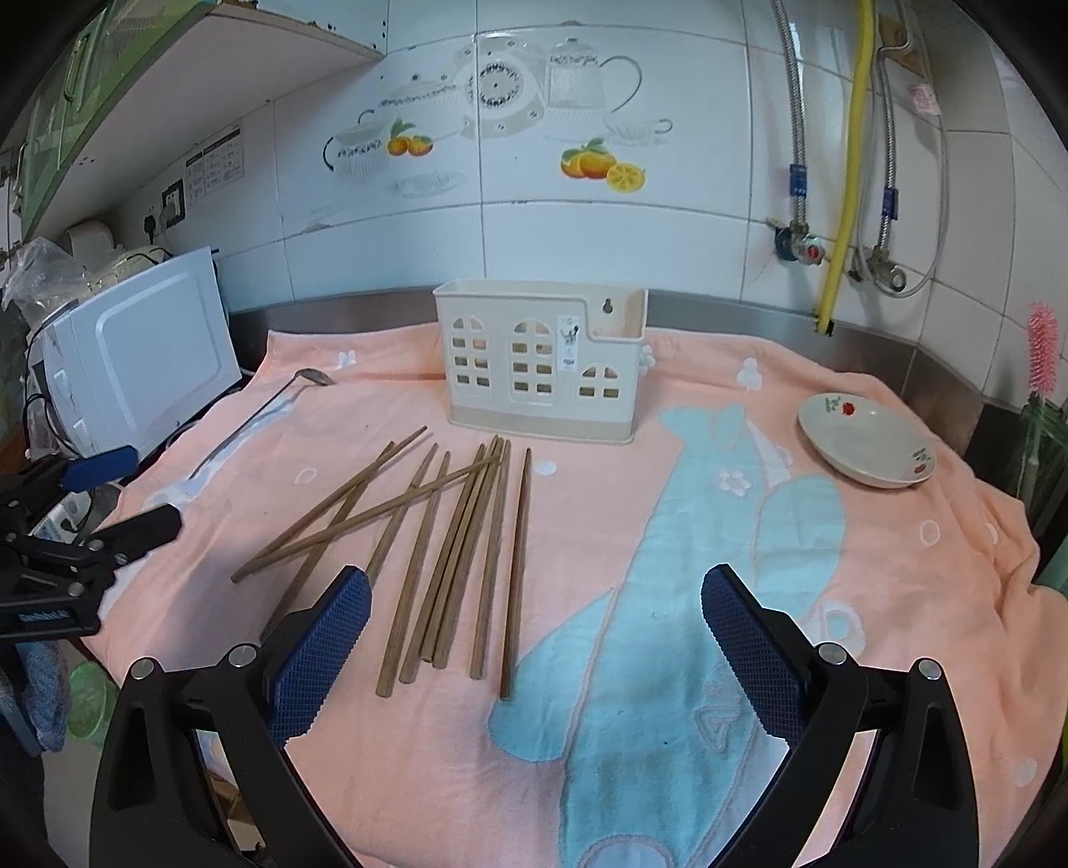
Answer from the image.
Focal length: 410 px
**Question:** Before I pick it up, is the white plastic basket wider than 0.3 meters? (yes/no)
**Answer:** no

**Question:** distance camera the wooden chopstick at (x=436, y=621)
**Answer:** 0.235 meters

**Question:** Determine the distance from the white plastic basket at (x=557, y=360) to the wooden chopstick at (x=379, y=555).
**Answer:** 0.220 meters

